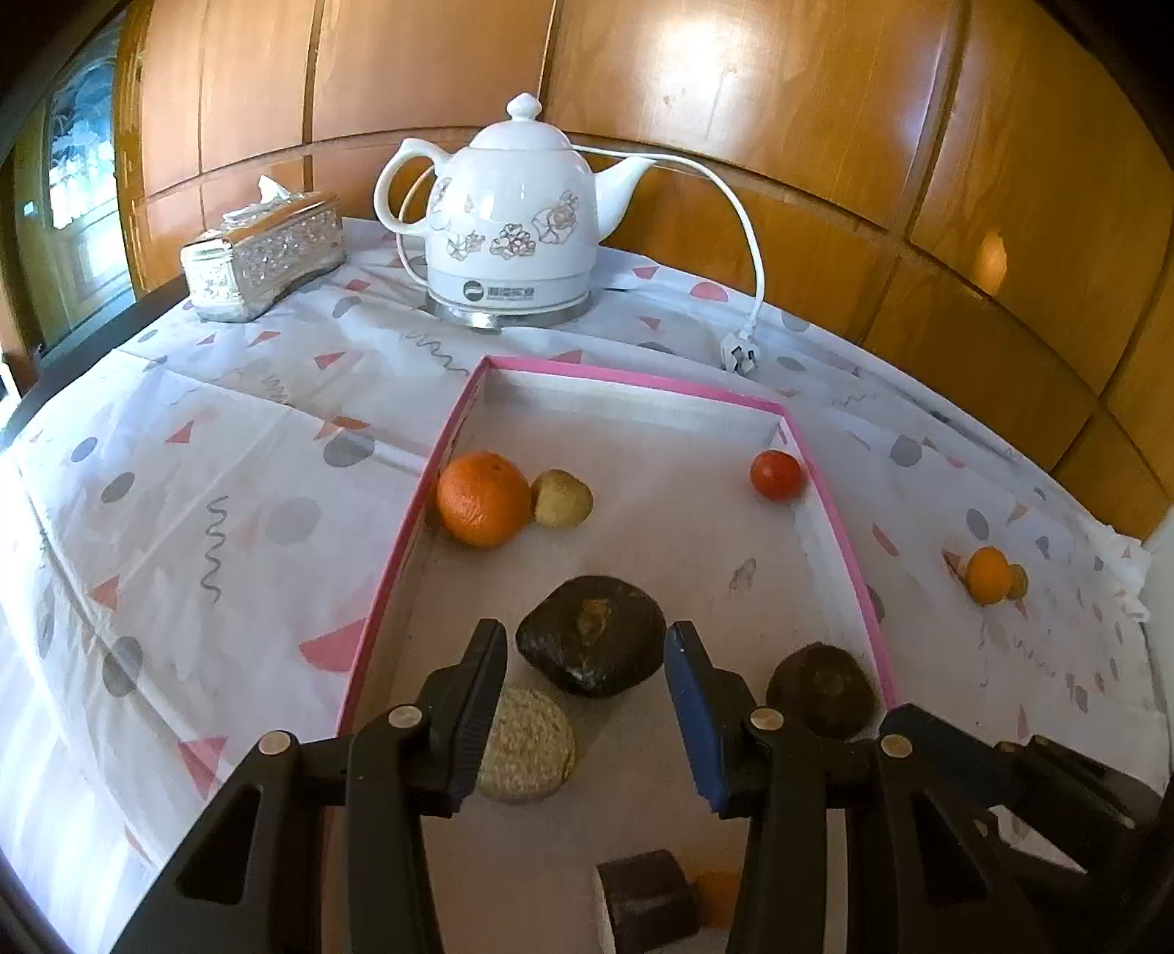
**Relative to the white electric kettle, does the beige round fruit located at (525, 742) belong to the background or the foreground of the shot? Answer in JSON.**
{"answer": "the foreground"}

**Say someone nudges the silver tissue box located at (261, 254) straight toward the middle of the picture. Would it slide right or left? Answer in JSON.**
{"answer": "right"}

**If I nudge the red tomato located at (776, 474) closer to the beige round fruit located at (525, 742), which way does it travel in the photo, left or right? Answer in JSON.**
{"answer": "left"}

**Which half of the picture would contain the part of the silver tissue box located at (261, 254), left or right, after a flip that keeps the top and bottom edges where they are? Answer in JSON.**
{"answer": "right"}

**Moving straight at a fixed speed, which of the white electric kettle or the beige round fruit located at (525, 742) would take the camera more seconds to touch? Answer in JSON.**
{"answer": "the white electric kettle"}

**If the arm on the image's left takes whichever of the two is further left, which does it take, the small yellowish fruit located at (562, 500) or the red tomato located at (776, 474)? Answer in JSON.**
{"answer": "the small yellowish fruit"}

